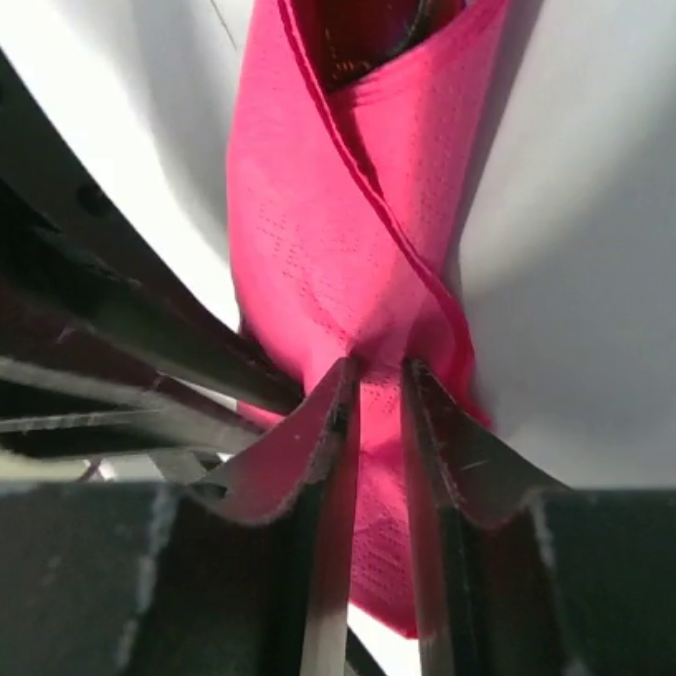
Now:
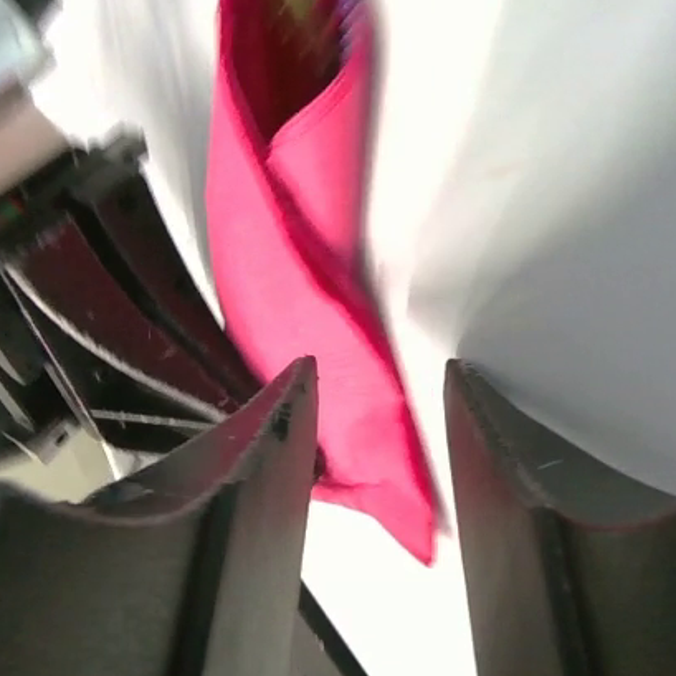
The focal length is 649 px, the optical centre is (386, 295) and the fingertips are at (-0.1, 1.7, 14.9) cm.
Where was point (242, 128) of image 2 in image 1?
[301, 67]
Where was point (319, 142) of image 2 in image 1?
[423, 107]
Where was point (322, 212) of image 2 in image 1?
[410, 204]
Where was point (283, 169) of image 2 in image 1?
[362, 135]
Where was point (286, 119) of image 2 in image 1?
[373, 68]
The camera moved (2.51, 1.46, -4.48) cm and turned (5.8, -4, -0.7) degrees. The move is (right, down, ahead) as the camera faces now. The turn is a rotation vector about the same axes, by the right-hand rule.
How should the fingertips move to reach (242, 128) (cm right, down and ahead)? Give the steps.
Same point in image 1: (301, 67)
Lens distortion: small
Corrected for the turn = (301, 67) rotated by (-5.8, 4, 0.7) degrees = (351, 139)
Shift in x = 351 − 242 = 109 px
Pixels from centre = 351 − 386 = -35 px
Depth = (focal length × move right − pixels from centre × move ahead) ÷ shift = (649 × 2.51 − (-35) × (-4.48)) ÷ 109 = (1628.99 − 156.8) ÷ 109 = 1472.19 ÷ 109 = 13.5 cm
Right of the camera = (x − centre x) × depth ÷ focal length = (242 − 386) × 13.5 ÷ 649 = -3.0 cm
Down from the camera = (y − centre y) × depth ÷ focal length = (128 − 295) × 13.5 ÷ 649 = -3.5 cm
From the fingertips = (right, down, depth) − fingertips = (-3.0, -3.5, 13.5) − (-0.1, 1.7, 14.9) = (-2.9, -5.2, -1.4) cm
Between the fingers? no
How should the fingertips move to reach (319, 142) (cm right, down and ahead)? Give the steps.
Same point in image 1: (423, 107)
Lens distortion: small
Corrected for the turn = (423, 107) rotated by (-5.8, 4, 0.7) degrees = (469, 176)
Shift in x = 469 − 319 = 150 px
Pixels from centre = 469 − 386 = 83 px
Depth = (focal length × move right − pixels from centre × move ahead) ÷ shift = (649 × 2.51 − 83 × (-4.48)) ÷ 150 = (1628.99 − (-371.84)) ÷ 150 = 2000.83 ÷ 150 = 13.3 cm
Right of the camera = (x − centre x) × depth ÷ focal length = (319 − 386) × 13.3 ÷ 649 = -1.4 cm
Down from the camera = (y − centre y) × depth ÷ focal length = (142 − 295) × 13.3 ÷ 649 = -3.1 cm
From the fingertips = (right, down, depth) − fingertips = (-1.4, -3.1, 13.3) − (-0.1, 1.7, 14.9) = (-1.3, -4.8, -1.6) cm
Between the fingers? no
